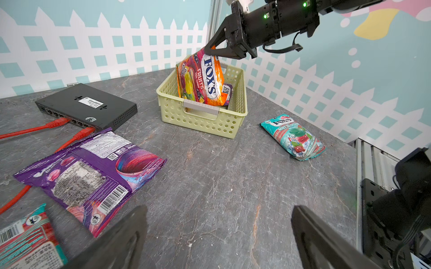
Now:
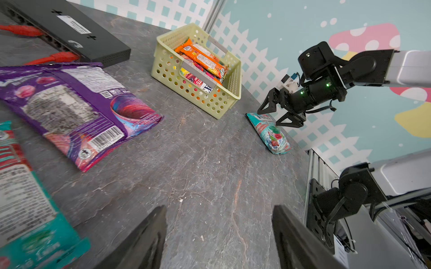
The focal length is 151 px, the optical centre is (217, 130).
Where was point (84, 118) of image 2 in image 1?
[94, 186]
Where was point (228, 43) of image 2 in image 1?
hidden
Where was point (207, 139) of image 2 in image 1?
[217, 167]
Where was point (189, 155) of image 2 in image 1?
[197, 191]
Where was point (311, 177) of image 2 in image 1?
[362, 177]
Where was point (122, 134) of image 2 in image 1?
[126, 191]
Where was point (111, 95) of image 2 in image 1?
[117, 156]
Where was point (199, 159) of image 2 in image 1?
[208, 192]
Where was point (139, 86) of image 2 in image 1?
[146, 134]
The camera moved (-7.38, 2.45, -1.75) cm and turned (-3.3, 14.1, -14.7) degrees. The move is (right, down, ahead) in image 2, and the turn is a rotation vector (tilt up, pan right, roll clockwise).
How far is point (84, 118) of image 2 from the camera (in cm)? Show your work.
Same point in image 1: (94, 186)
Lens distortion: small
With the camera's turn undone = (94, 186) rotated by (3.3, -14.1, 14.7) degrees = (4, 144)
Disparity in x = 4 − 84 = -80 px
Pixels from centre = 4 − 217 = -213 px
Depth = (focal length × move right − pixels from centre × move ahead) / disparity = (151 × (-7.38) − (-213) × (-1.75)) / (-80) = (-1114.38 − 372.75) / (-80) = -1487.13 / (-80) = 18.6 cm
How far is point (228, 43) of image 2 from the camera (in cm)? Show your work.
Same point in image 1: hidden, so can't triangulate
Depth ≈ 74.5 cm
